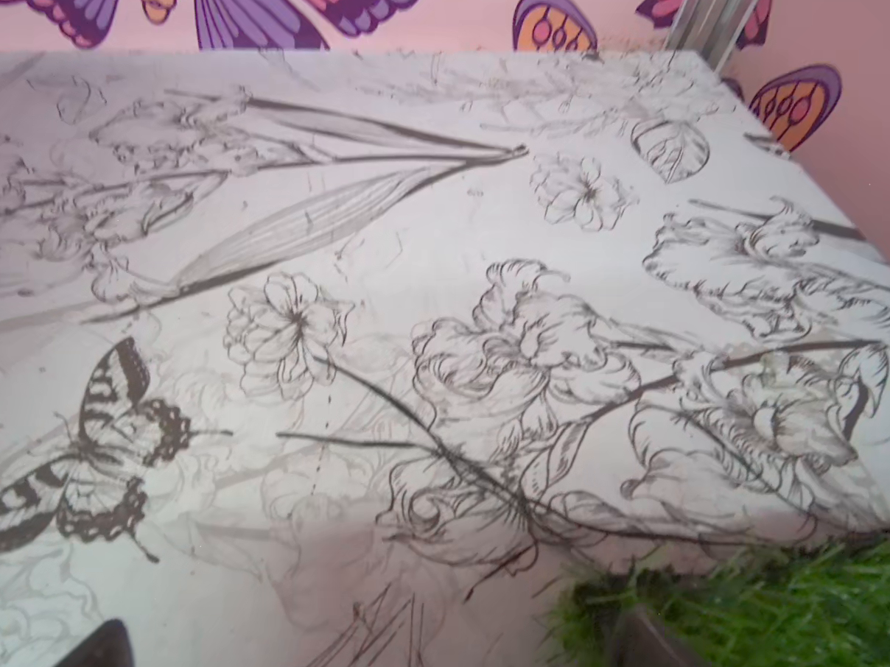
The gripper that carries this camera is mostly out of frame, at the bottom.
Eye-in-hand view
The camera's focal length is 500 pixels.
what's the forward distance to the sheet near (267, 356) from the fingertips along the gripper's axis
12.1 cm
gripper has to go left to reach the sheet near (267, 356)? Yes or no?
yes
